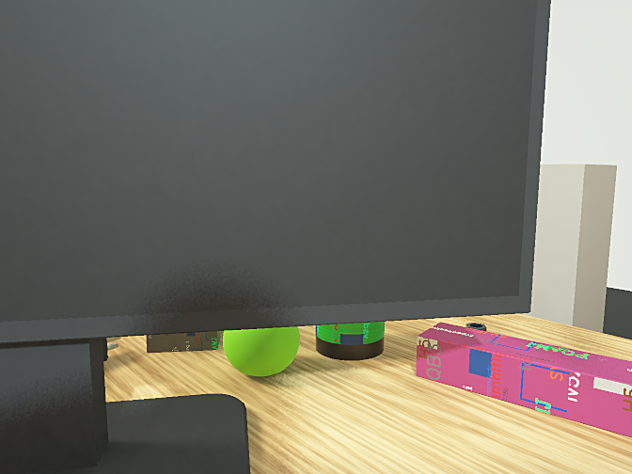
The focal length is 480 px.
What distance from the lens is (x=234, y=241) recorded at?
0.828ft

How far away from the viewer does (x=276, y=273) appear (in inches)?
10.18

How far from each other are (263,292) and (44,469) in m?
0.152

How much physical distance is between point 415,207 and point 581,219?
242.5 centimetres

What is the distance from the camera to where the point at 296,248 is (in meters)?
0.259

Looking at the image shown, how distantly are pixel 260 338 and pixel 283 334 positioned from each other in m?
0.019

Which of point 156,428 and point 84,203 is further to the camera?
point 156,428

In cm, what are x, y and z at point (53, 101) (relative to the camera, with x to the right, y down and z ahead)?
(-12.4, -6.4, 22.9)

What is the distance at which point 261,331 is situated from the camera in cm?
37.9

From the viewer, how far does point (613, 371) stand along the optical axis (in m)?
0.323

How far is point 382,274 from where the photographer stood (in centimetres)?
26.9

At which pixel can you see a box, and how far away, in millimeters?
(554, 380), 333 millimeters

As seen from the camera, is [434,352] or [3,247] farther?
[434,352]

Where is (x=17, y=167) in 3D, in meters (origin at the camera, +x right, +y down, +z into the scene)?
(-0.141, -0.033, 0.230)

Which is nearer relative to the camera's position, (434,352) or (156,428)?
(156,428)

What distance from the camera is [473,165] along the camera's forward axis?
0.885ft

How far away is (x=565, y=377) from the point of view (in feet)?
1.077

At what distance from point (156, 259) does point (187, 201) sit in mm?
33
